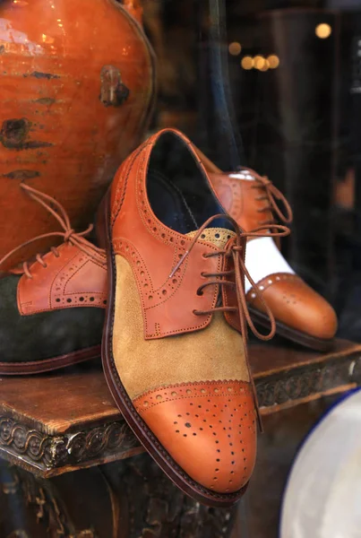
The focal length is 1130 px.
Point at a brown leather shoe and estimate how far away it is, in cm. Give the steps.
Position in the image: (180, 320)
Edge pixels: (153, 137), (207, 503)
Size in the image = sqrt((207 - 153)^2 + (503 - 137)^2) = 370 px
Physical size: about 25.7 cm
Distance = focal length * physical size / size in the image = 1130 * 25.7 / 370 = 78.5 cm
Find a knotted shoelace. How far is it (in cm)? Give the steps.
Position in the image: (237, 282)
Edge pixels: (227, 214), (261, 429)
Size in the image = sqrt((261 - 227)^2 + (429 - 214)^2) = 218 px
Physical size: about 15.2 cm
Distance = focal length * physical size / size in the image = 1130 * 15.2 / 218 = 78.8 cm
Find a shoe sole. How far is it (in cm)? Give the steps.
Position in the image: (128, 404)
Edge pixels: (104, 200), (206, 504)
Size in the image = sqrt((206 - 104)^2 + (504 - 200)^2) = 321 px
Physical size: about 21.9 cm
Distance = focal length * physical size / size in the image = 1130 * 21.9 / 321 = 77.1 cm
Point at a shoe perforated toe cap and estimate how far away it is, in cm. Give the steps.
Position in the image: (205, 429)
Edge pixels: (158, 389), (252, 470)
Size in the image = sqrt((252 - 158)^2 + (470 - 389)^2) = 124 px
Physical size: about 8.3 cm
Distance = focal length * physical size / size in the image = 1130 * 8.3 / 124 = 75.6 cm
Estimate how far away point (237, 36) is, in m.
0.976
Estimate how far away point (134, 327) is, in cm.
79.5
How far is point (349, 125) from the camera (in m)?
1.015
